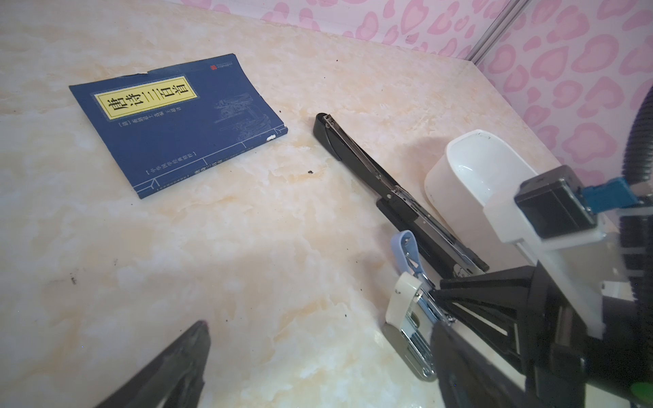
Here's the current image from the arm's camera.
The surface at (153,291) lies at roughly 0.188 m from the camera.
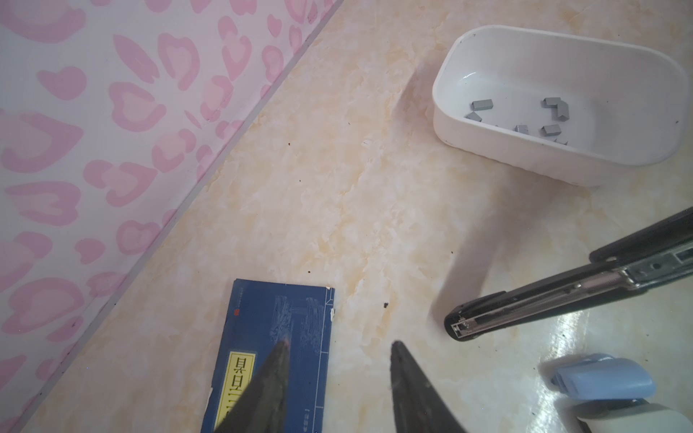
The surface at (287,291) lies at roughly 0.308 m from the camera.
